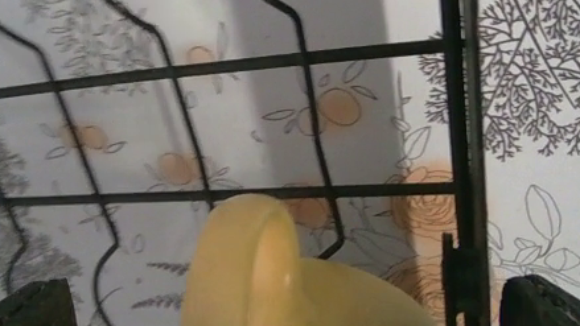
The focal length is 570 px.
- How deep is the yellow mug @ 305,314 relative to the fingertips, in the gripper's pointing direction, in cm?
- 2.3 cm.
- Is the yellow mug @ 305,314 on the gripper's line, within 4.7 cm?
- Yes.
